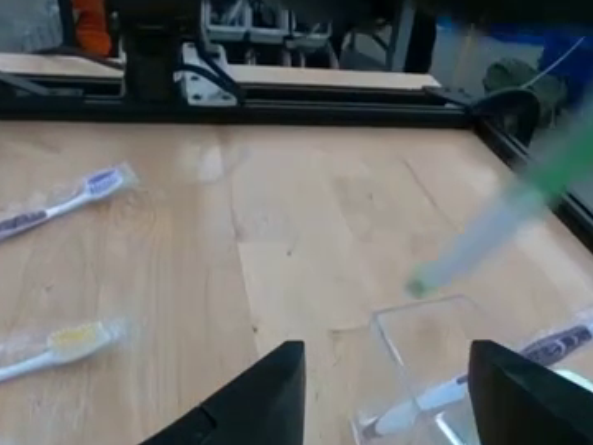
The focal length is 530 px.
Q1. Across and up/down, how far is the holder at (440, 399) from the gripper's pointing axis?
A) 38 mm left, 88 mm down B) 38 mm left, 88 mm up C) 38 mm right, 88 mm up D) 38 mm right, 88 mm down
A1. D) 38 mm right, 88 mm down

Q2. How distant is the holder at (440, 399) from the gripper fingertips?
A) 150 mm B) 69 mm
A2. A) 150 mm

